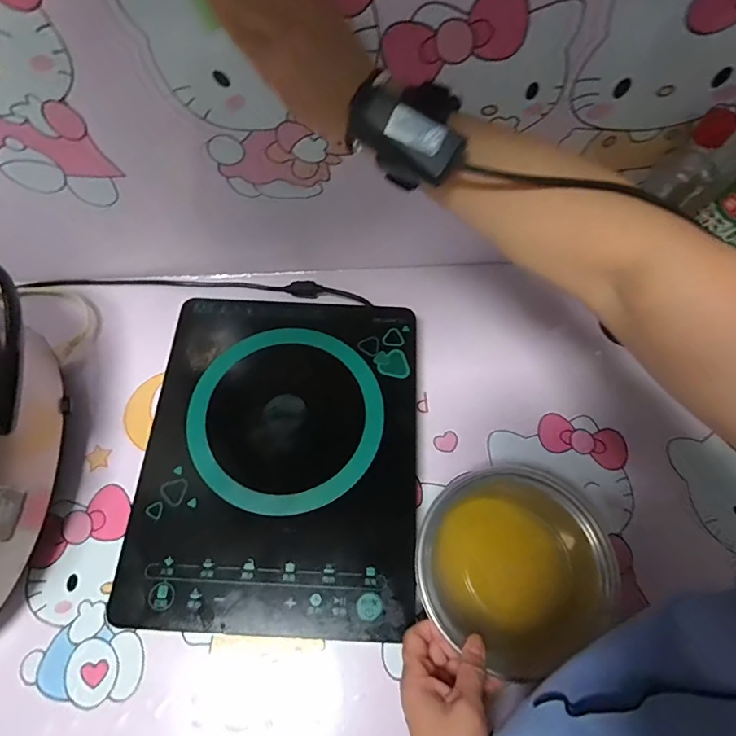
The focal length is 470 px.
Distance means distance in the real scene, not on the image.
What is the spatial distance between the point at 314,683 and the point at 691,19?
2.122ft

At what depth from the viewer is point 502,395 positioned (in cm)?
55.0

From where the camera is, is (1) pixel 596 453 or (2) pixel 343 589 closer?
(2) pixel 343 589

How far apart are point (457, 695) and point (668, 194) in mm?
491

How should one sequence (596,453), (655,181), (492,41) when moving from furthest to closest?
(596,453) > (655,181) > (492,41)

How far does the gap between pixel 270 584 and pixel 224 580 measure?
4.4cm

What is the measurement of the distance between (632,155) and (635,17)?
119mm

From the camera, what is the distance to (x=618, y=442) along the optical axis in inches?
20.82

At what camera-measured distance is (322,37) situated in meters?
0.328

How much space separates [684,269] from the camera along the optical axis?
24.8 centimetres

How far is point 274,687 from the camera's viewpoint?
43.5 centimetres

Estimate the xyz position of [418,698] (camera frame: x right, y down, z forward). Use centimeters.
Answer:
(3.7, 24.3, 34.1)

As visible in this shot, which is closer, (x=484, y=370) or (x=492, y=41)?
(x=492, y=41)

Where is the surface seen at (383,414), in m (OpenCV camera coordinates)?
(0.017, 0.050, 0.500)

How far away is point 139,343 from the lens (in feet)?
1.914

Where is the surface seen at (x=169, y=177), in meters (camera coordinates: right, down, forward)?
(-0.220, -0.211, 0.516)

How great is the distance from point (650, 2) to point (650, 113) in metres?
0.097

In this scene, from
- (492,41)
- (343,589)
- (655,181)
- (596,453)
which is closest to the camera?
(492,41)

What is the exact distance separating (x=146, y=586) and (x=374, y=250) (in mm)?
440

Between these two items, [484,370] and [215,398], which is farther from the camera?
[484,370]

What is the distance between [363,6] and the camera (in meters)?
0.335

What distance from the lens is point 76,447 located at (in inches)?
20.28

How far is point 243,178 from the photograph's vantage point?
47.5cm
